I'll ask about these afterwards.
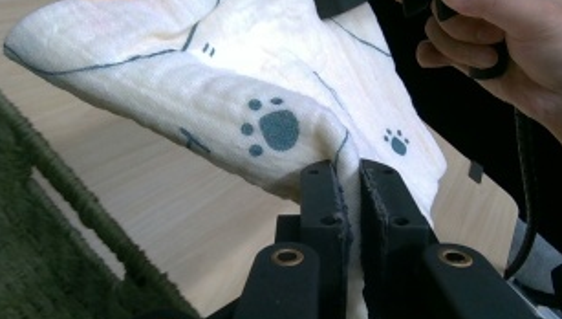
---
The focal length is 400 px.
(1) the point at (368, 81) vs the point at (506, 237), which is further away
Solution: Of the pair the point at (368, 81) and the point at (506, 237), the one farther out is the point at (506, 237).
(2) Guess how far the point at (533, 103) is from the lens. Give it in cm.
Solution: The z-distance from the camera to the point at (533, 103) is 23.5 centimetres.
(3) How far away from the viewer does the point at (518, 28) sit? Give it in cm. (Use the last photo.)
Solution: The image puts the point at (518, 28) at a depth of 19.8 centimetres.
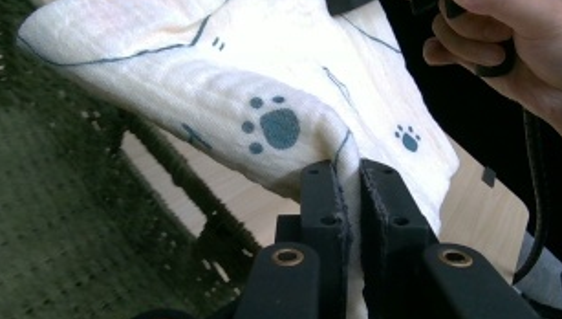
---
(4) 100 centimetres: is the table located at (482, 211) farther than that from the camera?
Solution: No.
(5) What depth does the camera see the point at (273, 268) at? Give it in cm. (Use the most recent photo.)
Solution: Along the camera's viewing axis, the point at (273, 268) is 6.6 centimetres out.
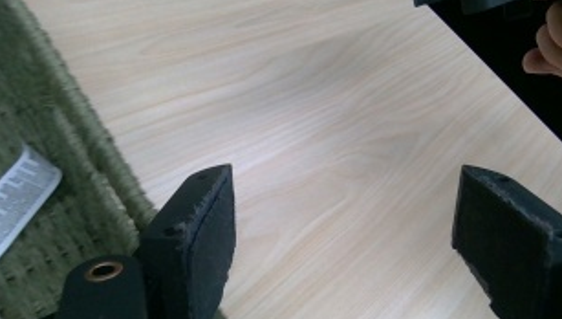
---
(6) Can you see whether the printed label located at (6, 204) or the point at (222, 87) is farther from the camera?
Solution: Between the printed label located at (6, 204) and the point at (222, 87), the more distant from the lens is the point at (222, 87).
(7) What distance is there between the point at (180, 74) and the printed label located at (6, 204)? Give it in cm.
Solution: In the real scene, the point at (180, 74) and the printed label located at (6, 204) are separated by 15.7 centimetres, point to point.
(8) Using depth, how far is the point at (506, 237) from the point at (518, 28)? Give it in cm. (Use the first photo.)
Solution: The segment joining the point at (506, 237) and the point at (518, 28) has a length of 39.3 centimetres.
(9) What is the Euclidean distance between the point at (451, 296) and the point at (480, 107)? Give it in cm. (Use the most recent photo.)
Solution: Measured point to point, the point at (451, 296) and the point at (480, 107) are 25.5 centimetres apart.
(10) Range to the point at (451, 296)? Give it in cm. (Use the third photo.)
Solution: In camera coordinates, the point at (451, 296) has a depth of 30.6 centimetres.
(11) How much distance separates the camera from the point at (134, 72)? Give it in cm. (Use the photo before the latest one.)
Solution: The point at (134, 72) is at a depth of 10.2 centimetres.
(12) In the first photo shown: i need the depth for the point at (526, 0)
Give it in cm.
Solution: Measured from the camera, the point at (526, 0) is 19.1 centimetres away.
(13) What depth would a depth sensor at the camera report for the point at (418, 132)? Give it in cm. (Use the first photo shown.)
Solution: The camera's distance to the point at (418, 132) comes out to 19.4 centimetres.
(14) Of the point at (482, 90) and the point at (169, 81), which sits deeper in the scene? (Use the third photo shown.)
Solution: Depth comparison of the point at (482, 90) and the point at (169, 81): the farther is the point at (482, 90).
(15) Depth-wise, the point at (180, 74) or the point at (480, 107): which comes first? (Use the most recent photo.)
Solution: Comparing how far the point at (180, 74) and the point at (480, 107) are from the camera, the nearer is the point at (180, 74).
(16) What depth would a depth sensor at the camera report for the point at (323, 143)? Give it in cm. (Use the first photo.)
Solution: Along the camera's viewing axis, the point at (323, 143) is 9.8 centimetres out.
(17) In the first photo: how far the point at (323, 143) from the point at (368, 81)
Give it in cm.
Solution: distance from the point at (323, 143) to the point at (368, 81) is roughly 9.9 centimetres
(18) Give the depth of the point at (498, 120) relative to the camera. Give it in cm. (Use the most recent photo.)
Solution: Relative to the camera, the point at (498, 120) sits at a depth of 46.2 centimetres.
